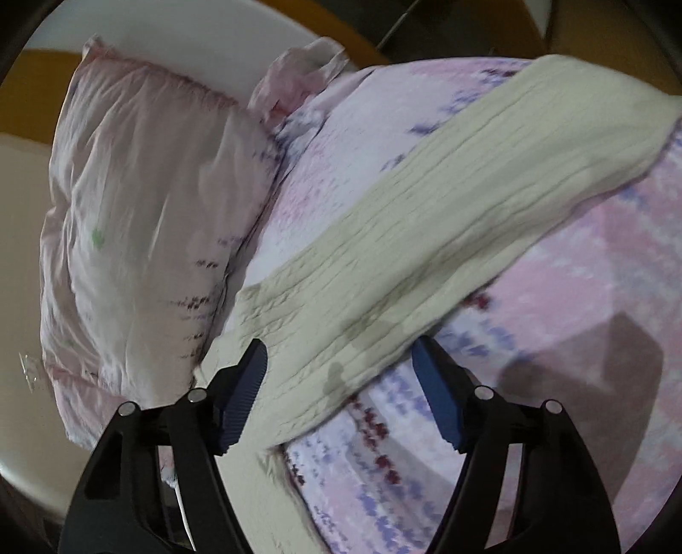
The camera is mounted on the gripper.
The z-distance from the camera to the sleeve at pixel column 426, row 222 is 12.4 centimetres.
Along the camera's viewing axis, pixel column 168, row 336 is 28.7 centimetres out.
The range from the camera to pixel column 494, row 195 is 9.8 centimetres.
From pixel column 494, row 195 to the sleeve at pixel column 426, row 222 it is 3.8 centimetres.
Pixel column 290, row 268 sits 19.1 centimetres from the camera.
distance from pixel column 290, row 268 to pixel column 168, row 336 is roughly 22.8 centimetres
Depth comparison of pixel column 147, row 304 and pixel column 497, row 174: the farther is pixel column 147, row 304.
